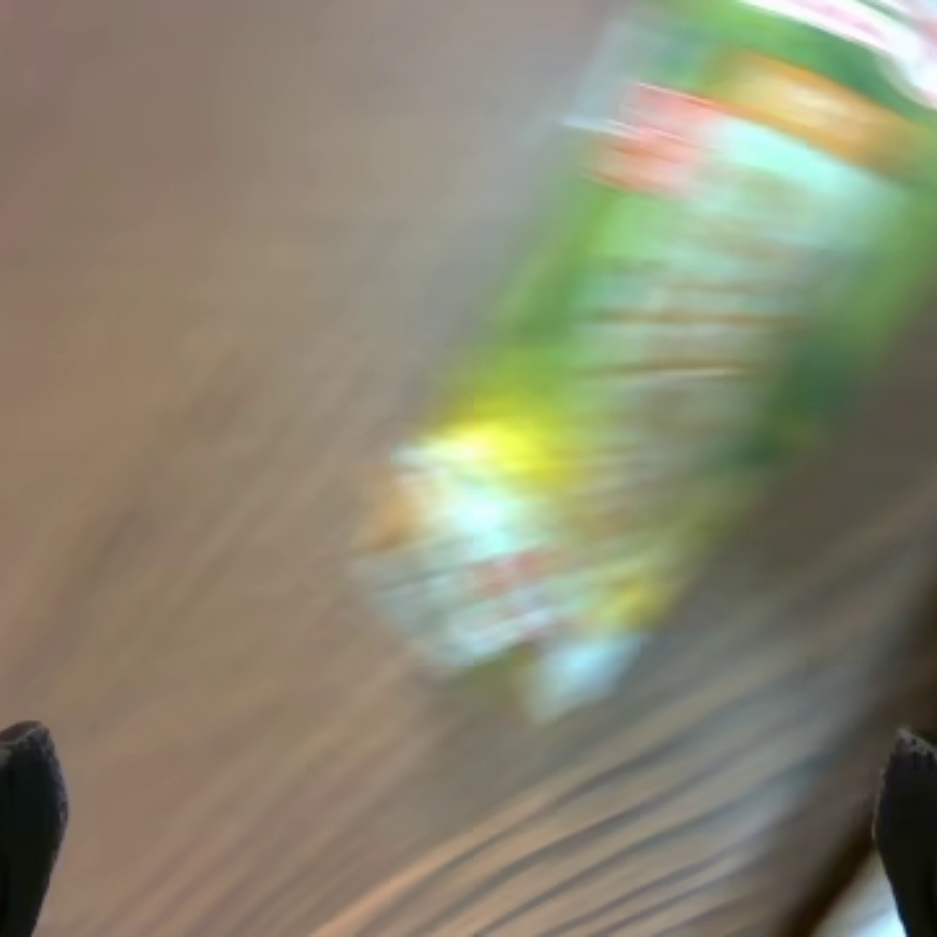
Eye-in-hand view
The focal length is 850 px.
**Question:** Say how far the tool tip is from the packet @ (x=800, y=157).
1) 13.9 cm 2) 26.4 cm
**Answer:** 1) 13.9 cm

